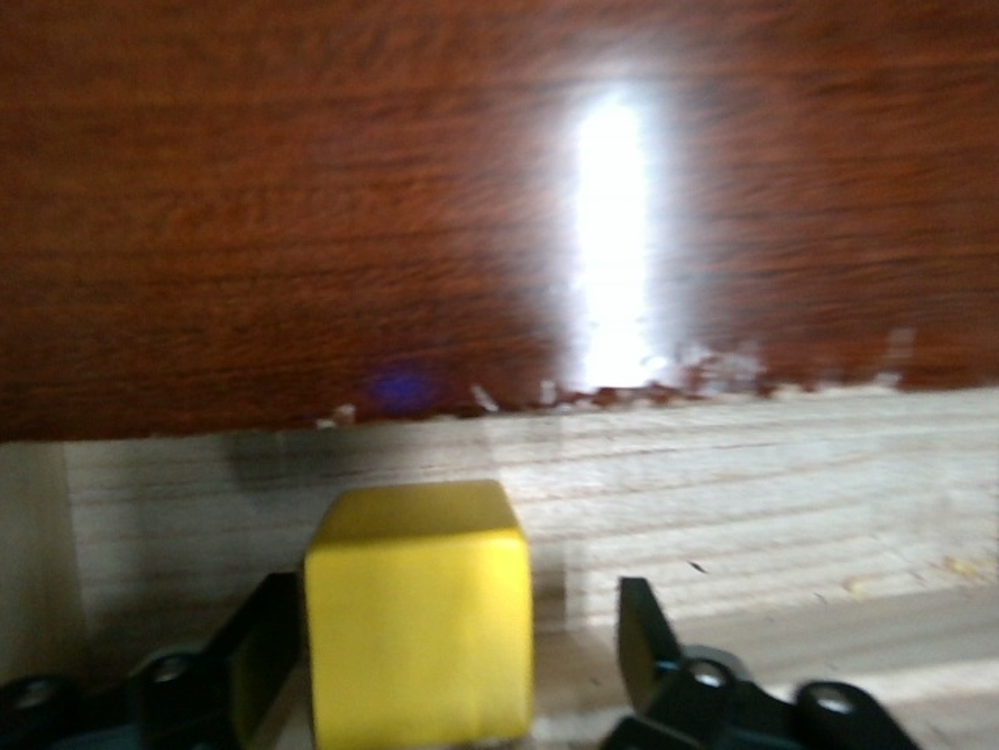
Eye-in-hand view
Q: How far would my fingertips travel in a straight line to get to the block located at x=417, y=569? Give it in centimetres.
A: about 4.2 centimetres
